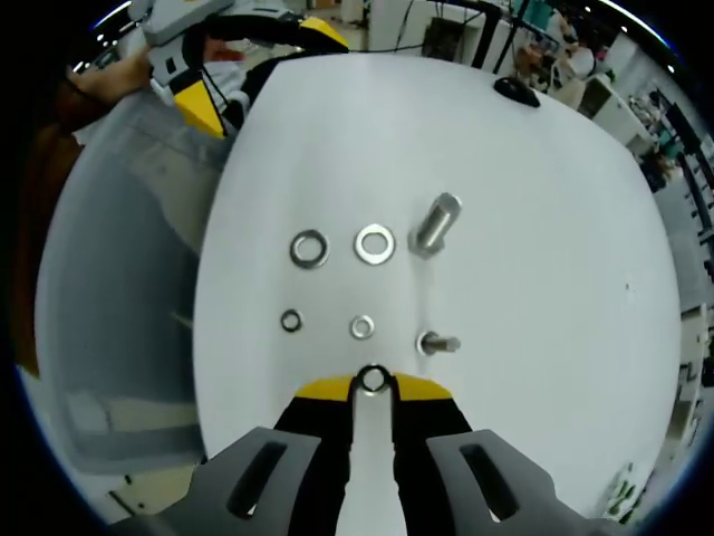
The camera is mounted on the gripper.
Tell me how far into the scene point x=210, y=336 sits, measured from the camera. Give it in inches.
7.0
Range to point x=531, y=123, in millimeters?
269
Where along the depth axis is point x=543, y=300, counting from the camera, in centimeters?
18.9
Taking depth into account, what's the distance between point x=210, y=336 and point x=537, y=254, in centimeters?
33.4
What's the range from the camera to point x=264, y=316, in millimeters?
184
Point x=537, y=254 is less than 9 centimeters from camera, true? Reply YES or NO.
NO.
